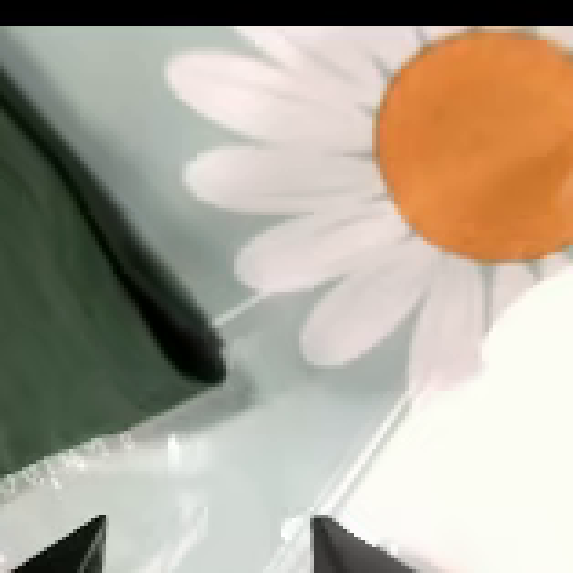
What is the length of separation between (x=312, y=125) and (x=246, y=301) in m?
0.050

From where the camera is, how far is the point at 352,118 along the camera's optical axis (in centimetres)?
15.7

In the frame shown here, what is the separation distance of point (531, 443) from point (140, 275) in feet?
0.324

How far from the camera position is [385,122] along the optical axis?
0.154 metres

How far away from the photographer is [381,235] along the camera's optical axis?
0.552 ft

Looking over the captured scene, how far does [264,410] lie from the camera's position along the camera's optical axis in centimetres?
21.8

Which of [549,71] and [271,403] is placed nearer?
[549,71]

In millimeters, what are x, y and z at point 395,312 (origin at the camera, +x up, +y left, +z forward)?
(-5, -23, 177)

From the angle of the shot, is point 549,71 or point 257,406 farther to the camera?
point 257,406

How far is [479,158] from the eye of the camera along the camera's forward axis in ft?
0.489

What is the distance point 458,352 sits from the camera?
0.175 metres

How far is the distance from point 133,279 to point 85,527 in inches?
2.50

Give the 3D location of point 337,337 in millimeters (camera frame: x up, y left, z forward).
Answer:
(-11, -11, 189)

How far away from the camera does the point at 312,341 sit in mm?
195

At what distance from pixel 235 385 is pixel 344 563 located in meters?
0.065

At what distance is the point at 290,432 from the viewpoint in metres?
0.218

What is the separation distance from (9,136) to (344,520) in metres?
0.132

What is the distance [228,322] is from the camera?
20.3 cm

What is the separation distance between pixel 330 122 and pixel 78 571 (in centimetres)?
9.7

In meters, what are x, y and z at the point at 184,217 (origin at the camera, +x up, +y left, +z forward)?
(0.016, 0.023, 0.193)

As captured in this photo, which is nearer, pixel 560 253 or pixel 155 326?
pixel 560 253
